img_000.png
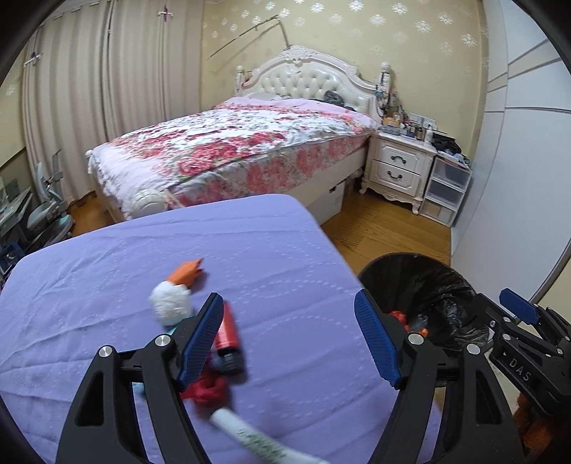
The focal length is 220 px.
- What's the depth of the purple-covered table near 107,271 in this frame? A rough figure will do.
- 24 cm
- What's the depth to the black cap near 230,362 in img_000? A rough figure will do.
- 15 cm
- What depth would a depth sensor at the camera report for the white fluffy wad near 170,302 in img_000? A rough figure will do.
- 18 cm
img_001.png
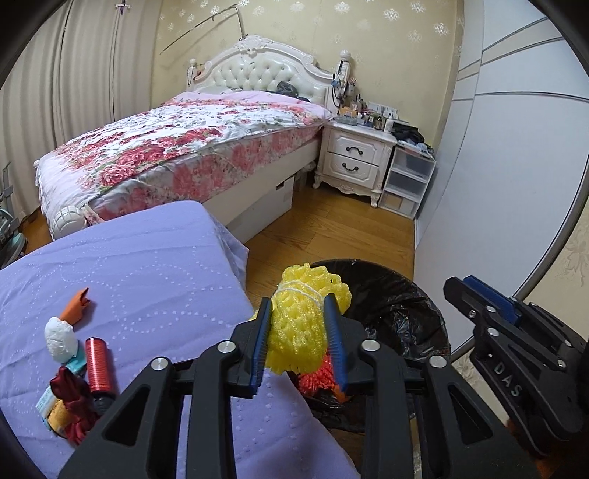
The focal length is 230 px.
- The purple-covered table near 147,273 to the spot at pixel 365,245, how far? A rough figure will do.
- 124 cm
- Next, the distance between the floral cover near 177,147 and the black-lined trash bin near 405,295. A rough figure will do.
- 71 cm
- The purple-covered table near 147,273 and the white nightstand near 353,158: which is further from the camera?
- the white nightstand
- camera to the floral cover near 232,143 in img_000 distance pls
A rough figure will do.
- 68 cm
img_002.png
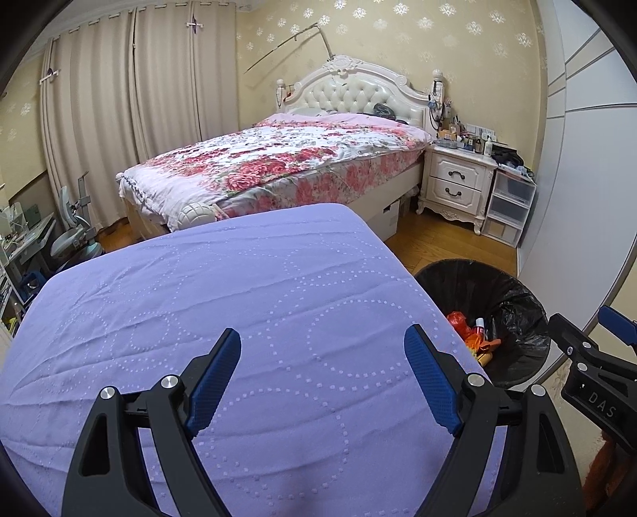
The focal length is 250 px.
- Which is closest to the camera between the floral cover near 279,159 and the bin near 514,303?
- the bin
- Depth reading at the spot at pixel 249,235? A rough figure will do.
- 37 cm
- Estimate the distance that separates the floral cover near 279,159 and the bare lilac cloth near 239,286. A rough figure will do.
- 61 cm
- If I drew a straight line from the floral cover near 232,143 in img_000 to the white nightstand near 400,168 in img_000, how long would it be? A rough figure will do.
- 132 cm
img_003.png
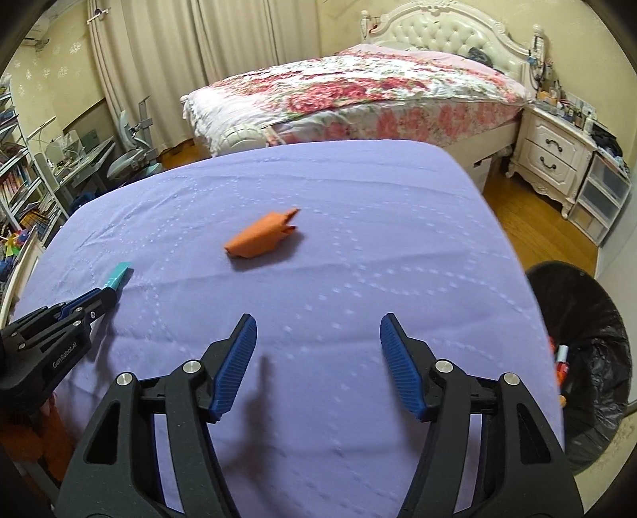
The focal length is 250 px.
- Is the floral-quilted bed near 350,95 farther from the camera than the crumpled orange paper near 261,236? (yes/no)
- yes
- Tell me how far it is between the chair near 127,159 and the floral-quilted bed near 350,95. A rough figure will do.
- 198 cm
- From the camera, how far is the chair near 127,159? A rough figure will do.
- 146 cm
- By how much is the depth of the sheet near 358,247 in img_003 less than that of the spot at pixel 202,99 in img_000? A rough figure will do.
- 234 cm
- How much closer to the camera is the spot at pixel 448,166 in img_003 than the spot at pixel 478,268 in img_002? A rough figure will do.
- 18 cm
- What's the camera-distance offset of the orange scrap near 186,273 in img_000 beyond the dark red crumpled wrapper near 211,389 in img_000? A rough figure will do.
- 9 cm
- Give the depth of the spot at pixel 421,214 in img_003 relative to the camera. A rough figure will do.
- 18 cm
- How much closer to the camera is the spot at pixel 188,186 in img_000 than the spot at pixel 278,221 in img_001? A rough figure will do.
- 87 cm
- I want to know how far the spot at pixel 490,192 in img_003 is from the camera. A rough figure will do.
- 116 cm
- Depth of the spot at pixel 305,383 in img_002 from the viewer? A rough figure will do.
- 18 cm
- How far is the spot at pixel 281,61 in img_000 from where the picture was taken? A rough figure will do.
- 181 cm
